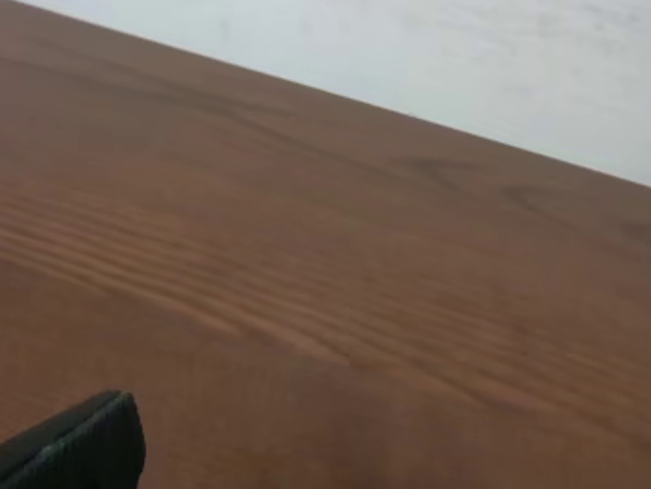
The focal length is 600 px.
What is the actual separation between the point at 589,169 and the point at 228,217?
14.88 inches

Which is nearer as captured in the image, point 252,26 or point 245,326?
point 245,326

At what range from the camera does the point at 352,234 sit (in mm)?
427

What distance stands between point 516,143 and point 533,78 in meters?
0.071

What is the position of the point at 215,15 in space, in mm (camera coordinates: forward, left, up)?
(626, 111, 235)

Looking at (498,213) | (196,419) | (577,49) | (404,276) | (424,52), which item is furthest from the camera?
(424,52)

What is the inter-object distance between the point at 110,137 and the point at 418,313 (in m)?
0.274

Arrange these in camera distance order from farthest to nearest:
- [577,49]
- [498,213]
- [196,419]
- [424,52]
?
[424,52]
[577,49]
[498,213]
[196,419]

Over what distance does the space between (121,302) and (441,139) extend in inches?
13.83

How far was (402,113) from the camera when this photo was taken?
61.4 centimetres

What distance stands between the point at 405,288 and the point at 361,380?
0.086m

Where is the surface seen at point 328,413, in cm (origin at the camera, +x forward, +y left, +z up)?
(30.2, -0.3, -8.3)

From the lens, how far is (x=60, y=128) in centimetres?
47.9

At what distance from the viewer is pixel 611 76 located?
54.9 cm

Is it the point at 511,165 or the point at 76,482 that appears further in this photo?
the point at 511,165

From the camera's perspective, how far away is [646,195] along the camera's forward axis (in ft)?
1.838

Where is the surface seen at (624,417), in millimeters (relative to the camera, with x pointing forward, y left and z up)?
(324, -169, -99)

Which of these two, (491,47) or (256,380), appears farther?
(491,47)

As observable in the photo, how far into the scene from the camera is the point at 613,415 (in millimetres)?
325

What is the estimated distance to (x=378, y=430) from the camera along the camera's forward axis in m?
0.298

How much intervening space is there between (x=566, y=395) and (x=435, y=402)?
8.1 cm

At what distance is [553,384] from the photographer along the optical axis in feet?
1.109

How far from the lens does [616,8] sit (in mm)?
517
